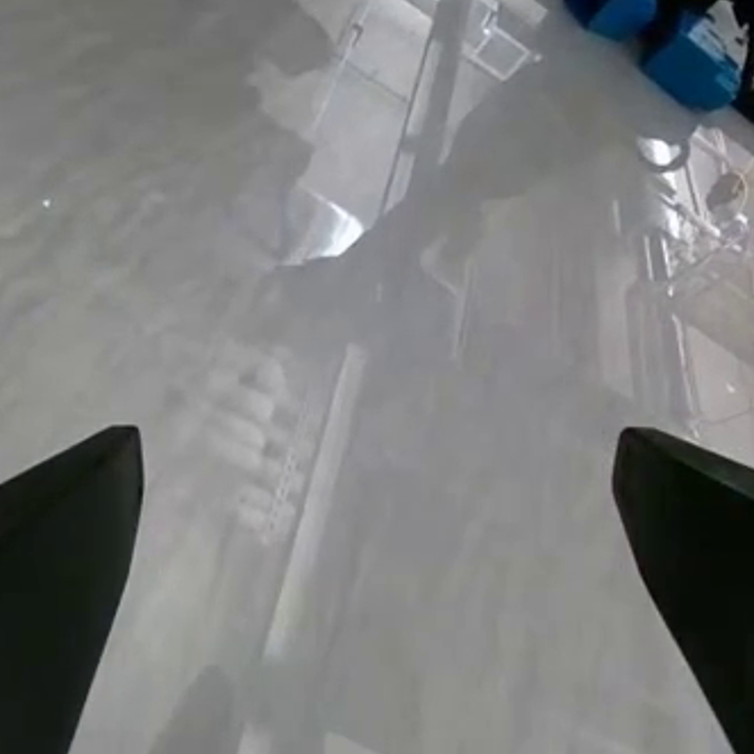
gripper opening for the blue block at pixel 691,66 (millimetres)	56
